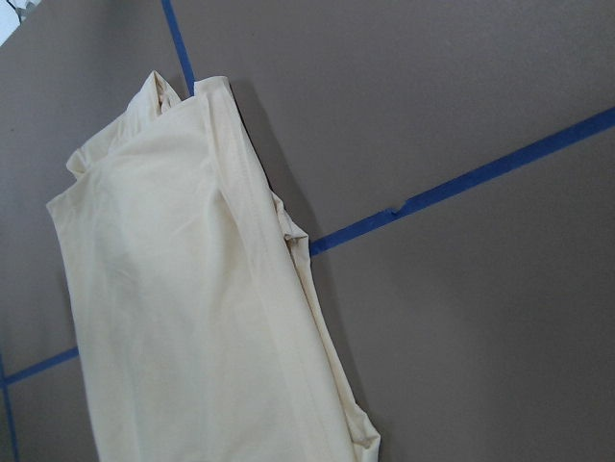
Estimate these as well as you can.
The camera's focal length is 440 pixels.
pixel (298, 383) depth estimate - 32.7cm.
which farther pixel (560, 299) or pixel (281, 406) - Pixel (281, 406).
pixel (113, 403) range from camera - 42.7cm.
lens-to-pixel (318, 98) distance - 33.5cm.
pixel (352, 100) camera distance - 32.1cm.
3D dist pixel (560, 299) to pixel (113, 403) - 39.5cm.
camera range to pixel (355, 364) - 31.6cm.
